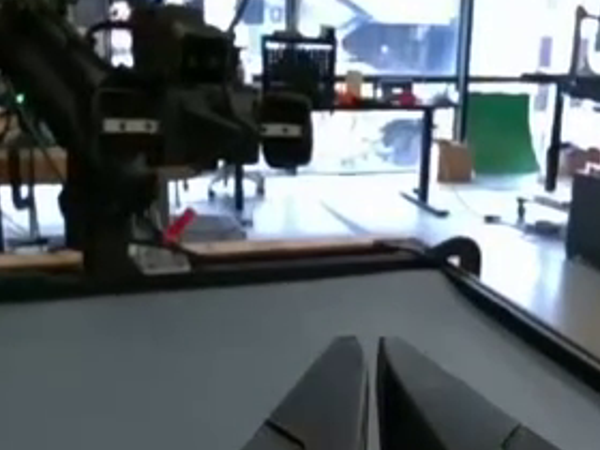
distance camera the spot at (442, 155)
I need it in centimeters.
It's 492.8cm away.
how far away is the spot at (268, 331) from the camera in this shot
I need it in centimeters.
Its depth is about 61.7cm.
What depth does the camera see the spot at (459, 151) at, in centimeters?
That's 487.7cm.
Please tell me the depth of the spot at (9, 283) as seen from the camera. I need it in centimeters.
Depth: 68.8cm.
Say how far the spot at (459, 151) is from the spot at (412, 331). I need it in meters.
Roughly 4.417m.
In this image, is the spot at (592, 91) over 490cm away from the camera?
no
